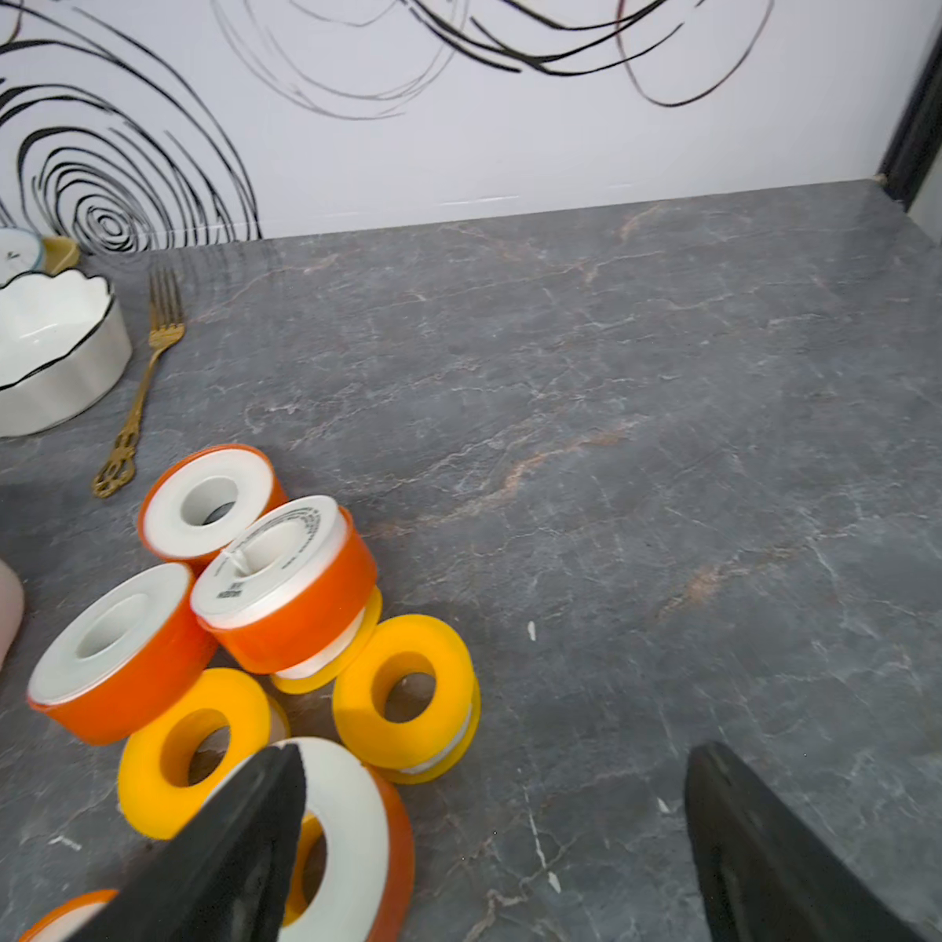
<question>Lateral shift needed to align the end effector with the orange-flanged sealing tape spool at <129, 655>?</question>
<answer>5.6 in to the left.</answer>
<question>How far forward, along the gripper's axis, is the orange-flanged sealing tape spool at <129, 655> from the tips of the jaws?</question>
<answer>3.5 in.</answer>
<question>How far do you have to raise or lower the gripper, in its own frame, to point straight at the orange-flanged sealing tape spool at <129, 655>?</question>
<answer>2.5 in down.</answer>
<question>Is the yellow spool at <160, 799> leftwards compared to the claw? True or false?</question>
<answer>True.</answer>
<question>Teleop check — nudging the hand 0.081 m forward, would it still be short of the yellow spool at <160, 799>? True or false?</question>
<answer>False.</answer>
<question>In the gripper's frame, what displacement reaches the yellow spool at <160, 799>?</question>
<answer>4.9 in to the left / 4.1 in down / 2.4 in forward.</answer>
